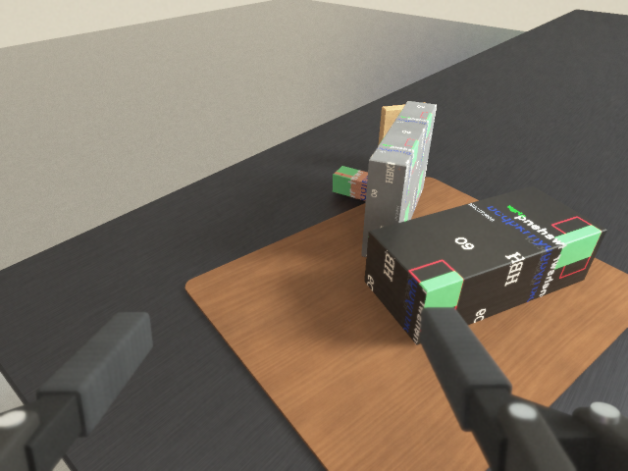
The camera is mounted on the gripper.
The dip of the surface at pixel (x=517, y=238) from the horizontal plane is 0 deg.
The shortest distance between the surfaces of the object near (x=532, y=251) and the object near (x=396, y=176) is 0.9 cm.
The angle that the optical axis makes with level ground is 36 deg.
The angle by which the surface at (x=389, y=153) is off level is 0 deg.
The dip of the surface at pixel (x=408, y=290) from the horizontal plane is 90 deg.
